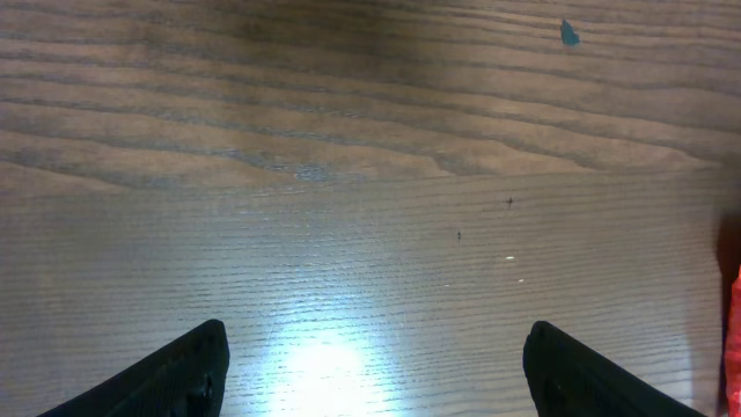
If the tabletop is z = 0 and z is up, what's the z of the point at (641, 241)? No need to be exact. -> 0 millimetres.
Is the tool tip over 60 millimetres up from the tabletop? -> Yes.
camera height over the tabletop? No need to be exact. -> 209 millimetres.
